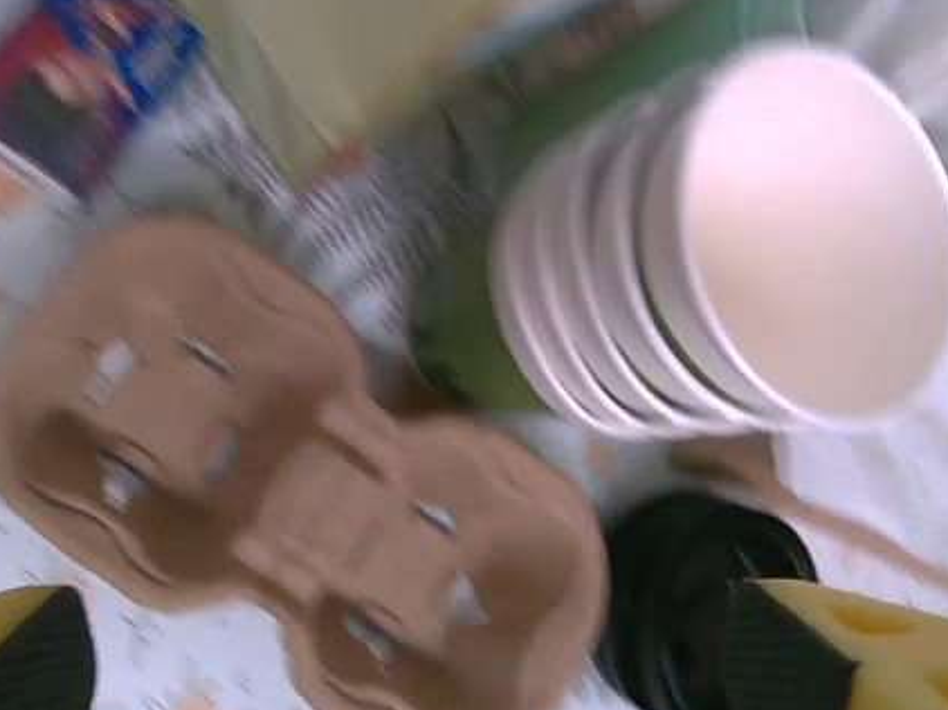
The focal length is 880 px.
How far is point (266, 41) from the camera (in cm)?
27.7
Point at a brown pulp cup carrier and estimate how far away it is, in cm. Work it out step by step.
Location: (183, 425)
Opposite edges: (31, 315), (573, 677)
Span in pixels = √((573 - 31)² + (677 - 315)²) = 652 px
Real span ≈ 21.2 cm
Depth = focal length · real span / span in pixels = 880 · 21.2 / 652 = 28.6 cm
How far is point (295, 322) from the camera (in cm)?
27.8
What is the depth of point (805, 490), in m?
0.329
